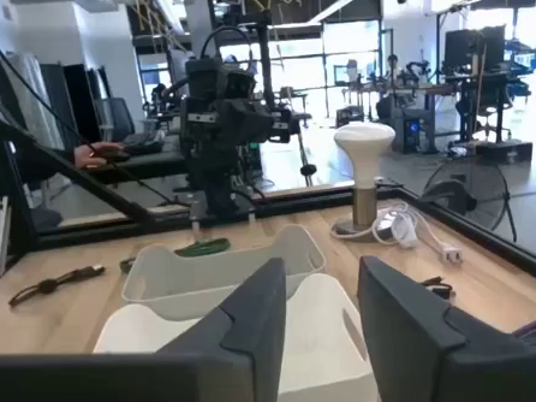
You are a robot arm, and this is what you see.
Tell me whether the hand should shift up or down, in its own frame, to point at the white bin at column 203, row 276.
down
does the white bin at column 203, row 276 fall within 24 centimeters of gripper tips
no
